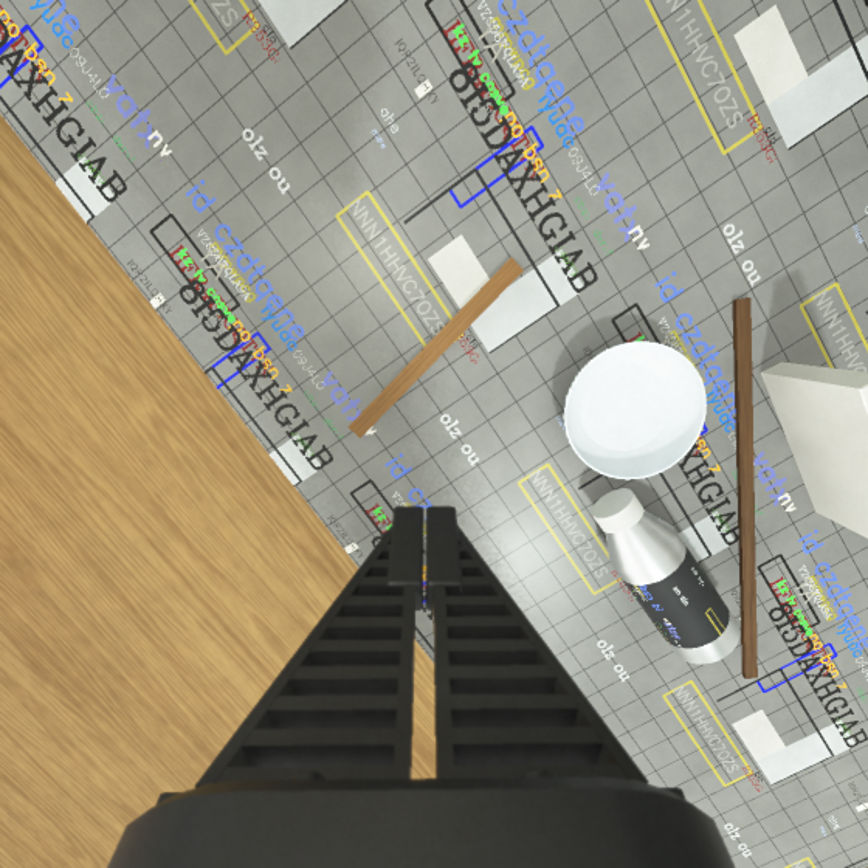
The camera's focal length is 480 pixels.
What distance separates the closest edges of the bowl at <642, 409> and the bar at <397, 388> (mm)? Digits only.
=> 70
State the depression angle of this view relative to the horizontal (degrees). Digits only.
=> 77
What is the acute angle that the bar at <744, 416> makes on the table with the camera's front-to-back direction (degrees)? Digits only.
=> 14
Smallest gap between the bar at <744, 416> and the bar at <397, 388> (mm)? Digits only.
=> 136
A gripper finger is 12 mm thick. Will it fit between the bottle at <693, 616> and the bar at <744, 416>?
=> Yes
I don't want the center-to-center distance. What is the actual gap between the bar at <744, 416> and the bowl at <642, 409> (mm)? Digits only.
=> 34
